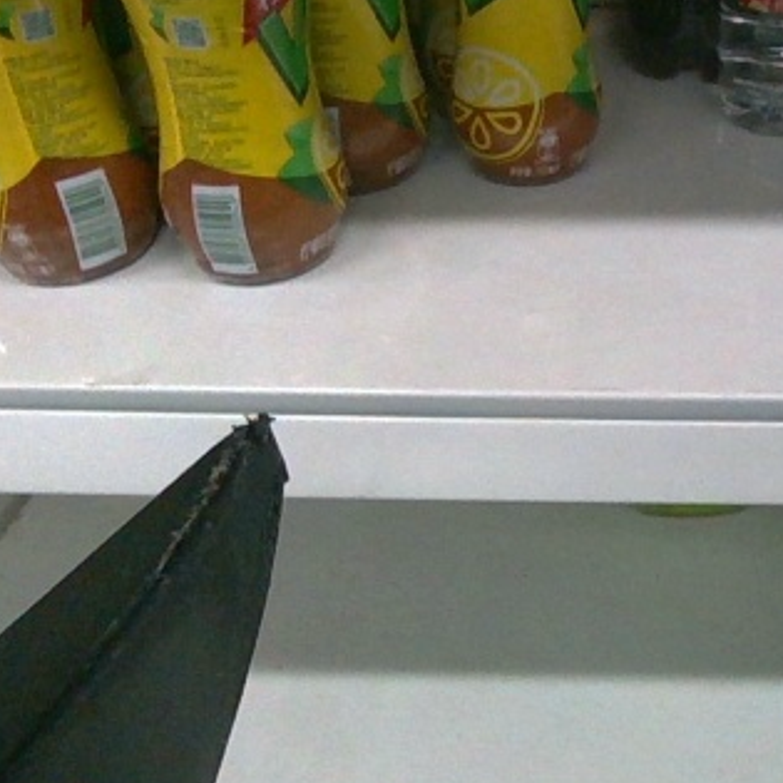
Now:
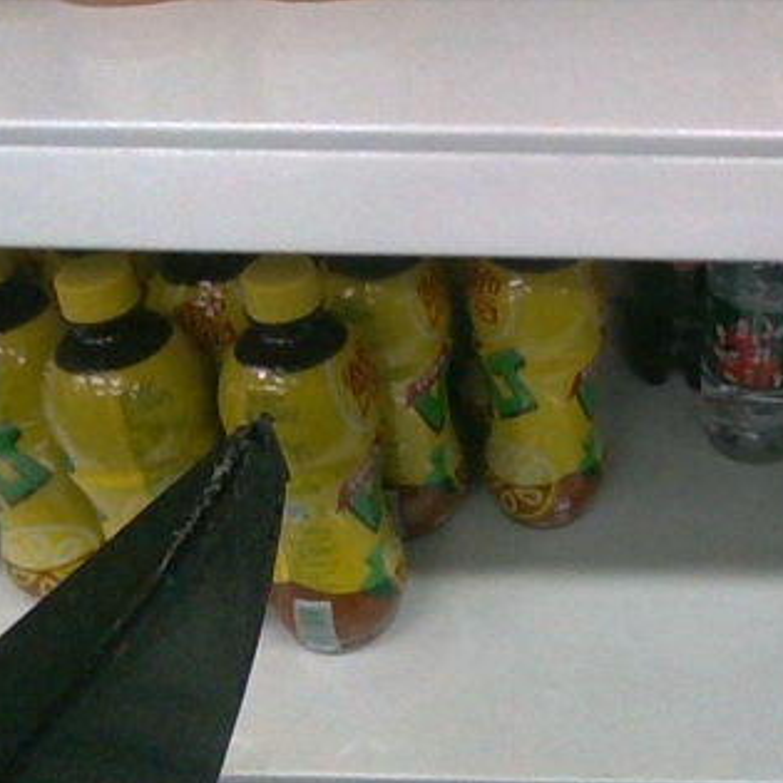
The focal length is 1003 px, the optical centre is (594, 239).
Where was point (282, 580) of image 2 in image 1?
[173, 165]
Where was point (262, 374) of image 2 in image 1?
out of view
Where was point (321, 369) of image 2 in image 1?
out of view
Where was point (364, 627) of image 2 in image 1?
[288, 246]
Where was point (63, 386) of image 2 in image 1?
out of view
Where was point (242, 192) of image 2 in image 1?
out of view
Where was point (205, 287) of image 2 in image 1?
out of view
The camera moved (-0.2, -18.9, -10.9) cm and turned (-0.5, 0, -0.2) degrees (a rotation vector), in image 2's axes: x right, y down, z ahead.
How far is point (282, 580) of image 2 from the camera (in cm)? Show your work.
Match in image 1: (173, 165)
Lens distortion: small
Without the rotation = (173, 165) rotated by (0.5, 0, 0.2) degrees = (173, 155)
Shift in y = 155 − 580 = -425 px
Pixels from centre = 155 − 239 = -84 px
Depth = (focal length × move down − pixels from centre × move ahead) / shift = (1003 × (-18.9) − (-84) × (-10.9)) / (-425) = (-18956.7 − 915.6) / (-425) = -19872.3 / (-425) = 46.8 cm
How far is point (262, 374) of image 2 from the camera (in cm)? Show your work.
Match in image 1: out of view, so can't triangulate
Estimated depth ≈ 40.2 cm
